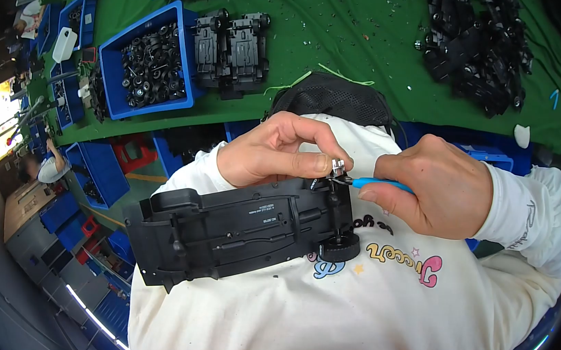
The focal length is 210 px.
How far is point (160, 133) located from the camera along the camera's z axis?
3.381 ft

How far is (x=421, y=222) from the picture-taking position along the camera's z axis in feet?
0.421

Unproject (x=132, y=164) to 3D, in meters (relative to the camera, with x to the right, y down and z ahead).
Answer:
(-1.644, -0.103, 1.946)

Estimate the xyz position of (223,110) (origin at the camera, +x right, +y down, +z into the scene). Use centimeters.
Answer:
(-18.0, -20.2, 63.2)

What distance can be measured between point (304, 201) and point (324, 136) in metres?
0.061

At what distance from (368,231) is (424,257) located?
0.261ft

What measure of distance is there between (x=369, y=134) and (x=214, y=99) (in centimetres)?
49.2

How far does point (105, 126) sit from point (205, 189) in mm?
1122

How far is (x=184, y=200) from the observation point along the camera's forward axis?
15.6 centimetres

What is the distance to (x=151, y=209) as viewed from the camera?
0.137 metres

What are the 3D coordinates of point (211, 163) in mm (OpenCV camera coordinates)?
(-69, -11, 205)

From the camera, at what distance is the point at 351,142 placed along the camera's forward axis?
30.6cm

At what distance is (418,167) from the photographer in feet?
0.401

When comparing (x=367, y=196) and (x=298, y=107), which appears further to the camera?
(x=298, y=107)

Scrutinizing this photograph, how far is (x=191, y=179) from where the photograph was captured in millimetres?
222

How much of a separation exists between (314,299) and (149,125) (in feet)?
3.017

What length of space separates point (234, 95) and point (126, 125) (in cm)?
64.0

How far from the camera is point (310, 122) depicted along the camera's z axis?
192 mm

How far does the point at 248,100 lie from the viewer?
1.954ft
